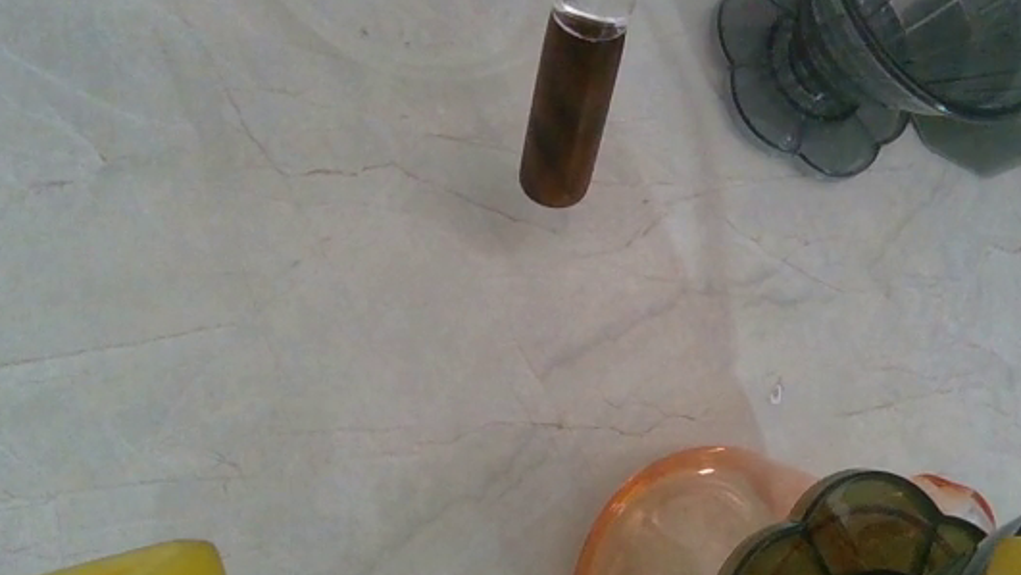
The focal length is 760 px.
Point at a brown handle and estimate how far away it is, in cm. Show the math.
Pixel: (573, 102)
Edges: (531, 103), (604, 122)
Apparent size = √((604 − 531)² + (122 − 103)²) = 75 px
Real size ≈ 2.1 cm
Distance = focal length × real size / apparent size = 760 × 2.1 / 75 = 21.3 cm
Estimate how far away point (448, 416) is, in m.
0.241
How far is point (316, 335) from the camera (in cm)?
23.0
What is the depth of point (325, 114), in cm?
24.3
